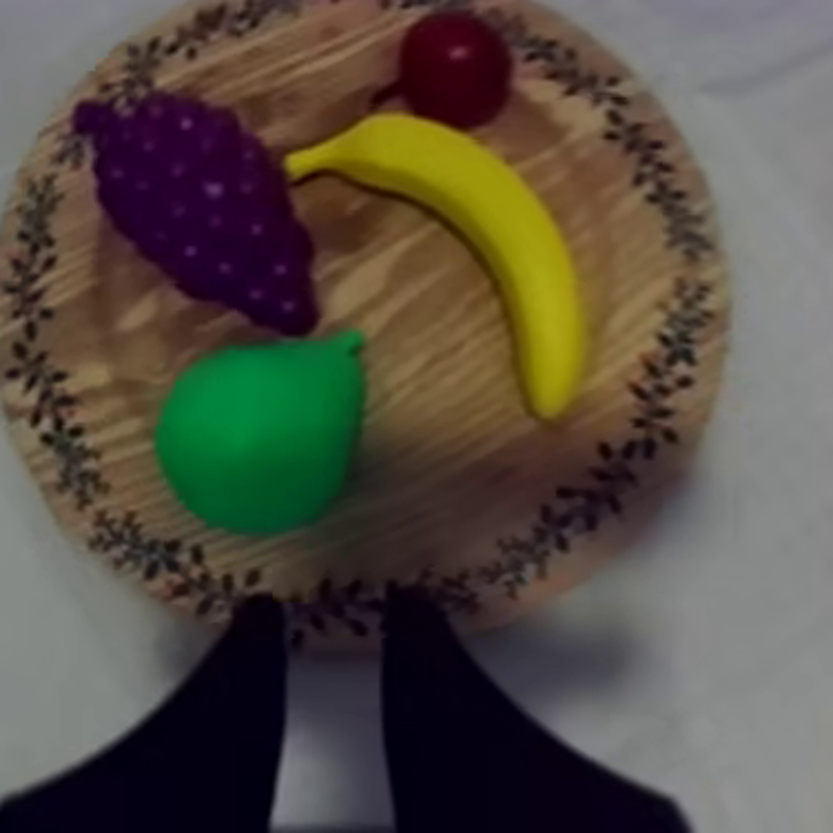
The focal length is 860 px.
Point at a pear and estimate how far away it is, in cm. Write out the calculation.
Position in the image: (258, 433)
Endpoints: (155, 453), (362, 425)
Size in pixels = sqrt((362 - 155)**2 + (453 - 425)**2) = 209 px
Actual size ~ 7.0 cm
Distance from the camera = focal length * actual size / size in pixels = 860 * 7.0 / 209 = 28.8 cm
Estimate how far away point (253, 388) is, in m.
0.273
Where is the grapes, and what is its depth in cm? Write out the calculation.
Position in the image: (202, 204)
Endpoints: (150, 262), (264, 147)
Size in pixels = sqrt((264 - 150)**2 + (262 - 147)**2) = 162 px
Actual size ~ 6.0 cm
Distance from the camera = focal length * actual size / size in pixels = 860 * 6.0 / 162 = 31.9 cm
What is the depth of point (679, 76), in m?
0.349
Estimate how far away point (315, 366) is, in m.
0.287
